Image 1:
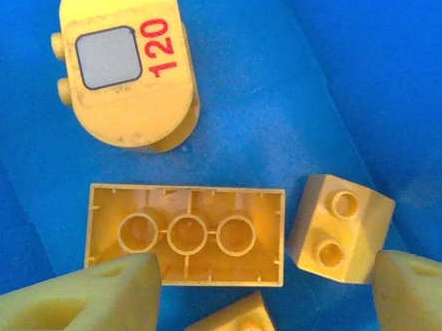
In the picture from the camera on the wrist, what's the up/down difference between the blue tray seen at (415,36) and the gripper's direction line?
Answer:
Up: 0.050 m.
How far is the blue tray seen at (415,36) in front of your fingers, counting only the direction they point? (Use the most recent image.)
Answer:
0.029 m.
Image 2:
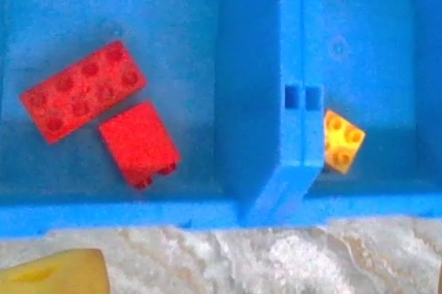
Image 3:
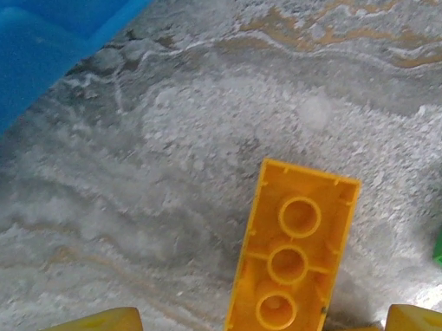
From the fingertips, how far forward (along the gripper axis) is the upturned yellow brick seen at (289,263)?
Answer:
0.025 m.
